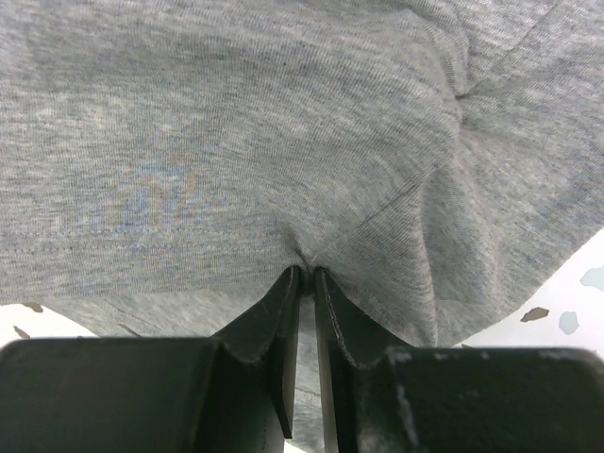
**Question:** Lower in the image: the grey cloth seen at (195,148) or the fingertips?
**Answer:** the fingertips

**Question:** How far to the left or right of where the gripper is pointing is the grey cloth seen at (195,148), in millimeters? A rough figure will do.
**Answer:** left 36 mm

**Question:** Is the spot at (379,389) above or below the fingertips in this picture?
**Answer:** below

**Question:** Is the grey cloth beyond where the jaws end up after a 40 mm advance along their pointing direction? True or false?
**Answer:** false

